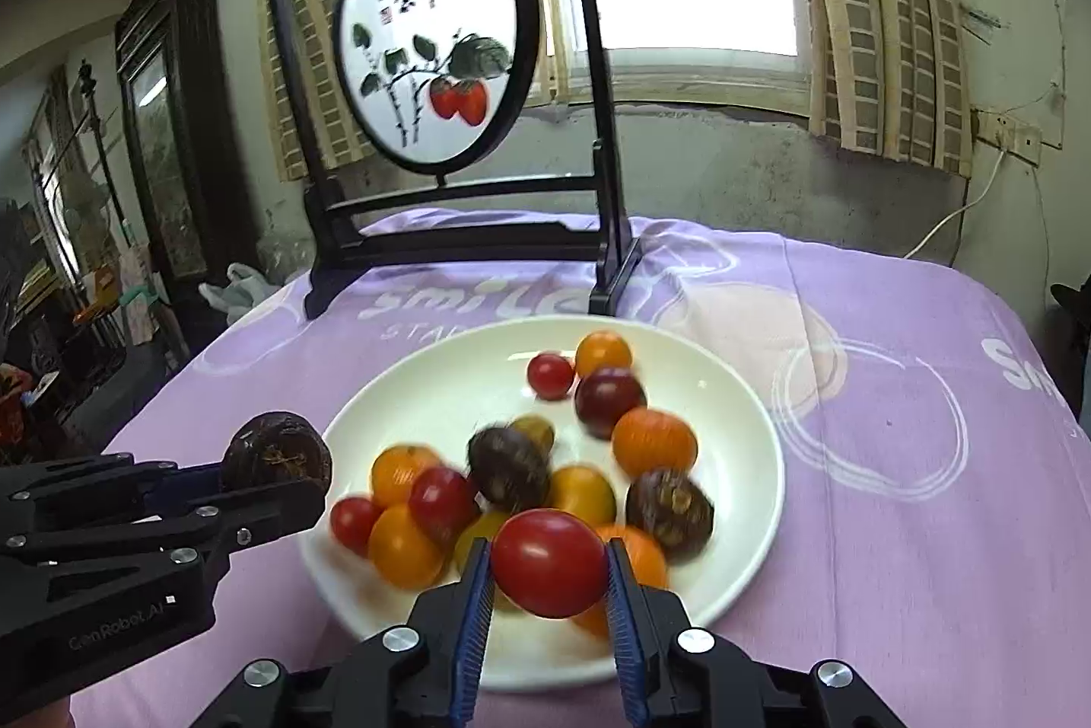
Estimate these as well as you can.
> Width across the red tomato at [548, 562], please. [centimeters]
2.9 centimeters.
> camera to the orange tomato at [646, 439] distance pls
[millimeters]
226 millimeters.
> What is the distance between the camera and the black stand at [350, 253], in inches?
19.9 inches.
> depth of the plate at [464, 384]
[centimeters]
32.1 centimeters.
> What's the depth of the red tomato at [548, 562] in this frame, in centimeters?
10.8 centimeters.
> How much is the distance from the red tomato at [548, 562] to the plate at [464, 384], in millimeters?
231 millimeters.
